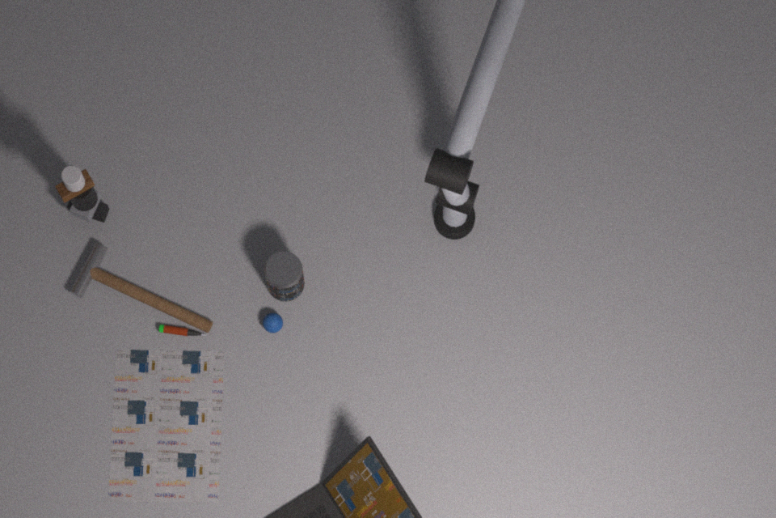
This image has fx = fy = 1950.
Prompt: What's the camera's distance to the point at <137, 457>?
(1) 3.7 m (2) 11.5 m (3) 6.6 m
Response: (1) 3.7 m

Prompt: For this image, determine the depth of the ball seen at <272, 322>.
(1) 2.4 m (2) 3.8 m
Response: (2) 3.8 m

Prompt: Estimate the distance from the camera to the point at <502, 422>.
(1) 2.3 m (2) 0.8 m (3) 1.4 m (4) 3.8 m
Response: (4) 3.8 m

Prompt: Could you estimate how far the cylinder seen at <73, 178> is from the camera?
(1) 3.7 m (2) 2.1 m (3) 0.7 m (4) 1.3 m
Response: (1) 3.7 m

Prompt: What's the z-distance of the hammer seen at <132, 290> from the camera?
(1) 3.8 m (2) 5.7 m (3) 8.7 m
Response: (1) 3.8 m

Prompt: What is the distance between the hammer seen at <132, 290> and the ball seen at <272, 322>, measured point to point?
(1) 0.4 m (2) 0.3 m (3) 0.9 m (4) 0.6 m
Response: (2) 0.3 m

Prompt: Give the depth of the marker seen at <179, 331> relative to the camera.
(1) 1.8 m (2) 3.8 m (3) 8.0 m (4) 16.7 m
Response: (2) 3.8 m

Prompt: From where this photo was taken, how far away is the point at <173, 421>?
(1) 3.8 m (2) 1.8 m (3) 0.9 m
Response: (1) 3.8 m

